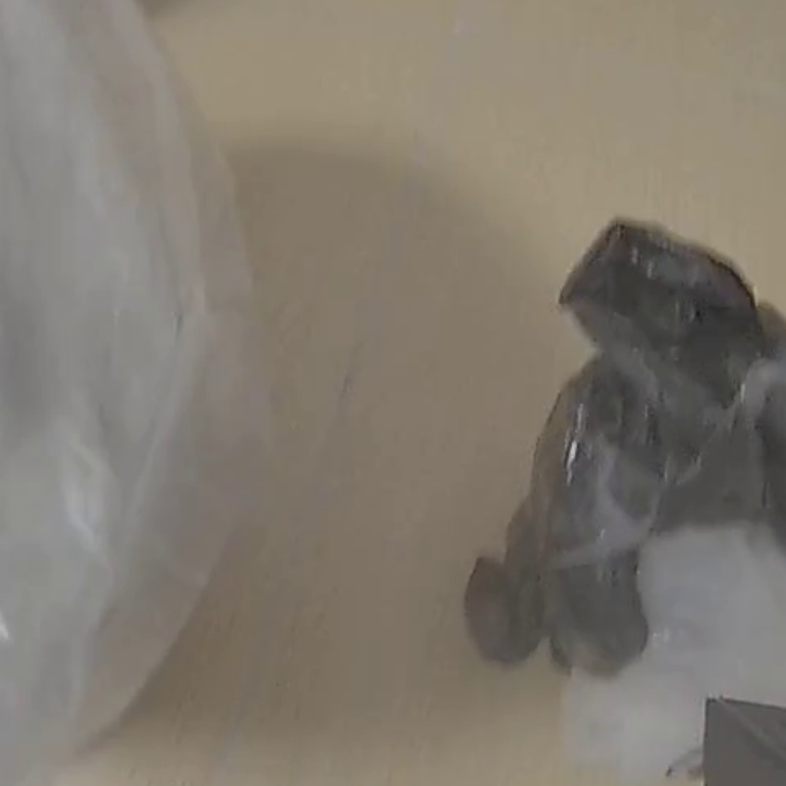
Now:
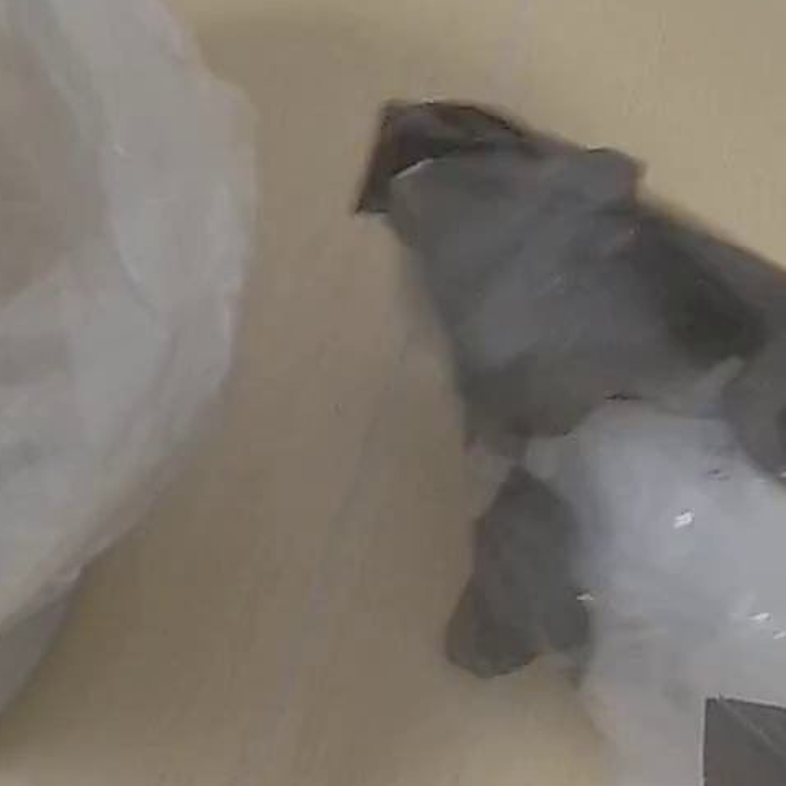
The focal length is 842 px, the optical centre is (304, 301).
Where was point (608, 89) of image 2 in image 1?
[498, 178]
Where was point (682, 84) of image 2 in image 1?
[556, 170]
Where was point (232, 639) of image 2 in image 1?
[230, 598]
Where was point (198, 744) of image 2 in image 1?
[209, 673]
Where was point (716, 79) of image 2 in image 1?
[584, 164]
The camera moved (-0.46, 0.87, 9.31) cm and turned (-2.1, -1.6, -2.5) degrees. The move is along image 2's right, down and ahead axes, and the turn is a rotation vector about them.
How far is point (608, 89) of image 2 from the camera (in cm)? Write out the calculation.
In image 1: (498, 178)
Lens distortion: too large to triangulate
Depth ~ 28.2 cm
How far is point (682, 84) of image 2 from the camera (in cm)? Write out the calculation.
In image 1: (556, 170)
Lens distortion: too large to triangulate
Depth ~ 28.0 cm
